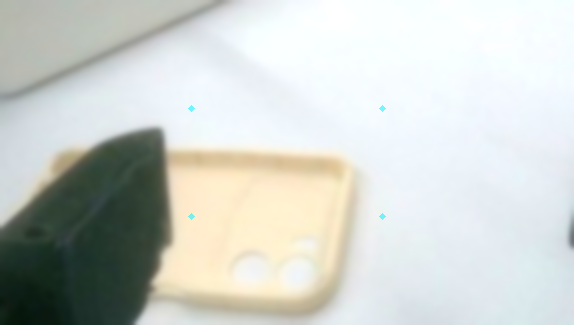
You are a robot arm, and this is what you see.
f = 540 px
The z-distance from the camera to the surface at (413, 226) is 24.2 cm.
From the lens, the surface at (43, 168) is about 31.5 cm away.
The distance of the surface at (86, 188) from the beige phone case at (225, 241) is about 18.0 cm.
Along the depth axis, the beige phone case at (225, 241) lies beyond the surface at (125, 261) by 17.4 cm.
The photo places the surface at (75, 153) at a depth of 31.8 cm.
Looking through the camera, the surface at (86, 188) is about 7.7 cm away.
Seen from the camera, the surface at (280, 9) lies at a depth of 39.7 cm.
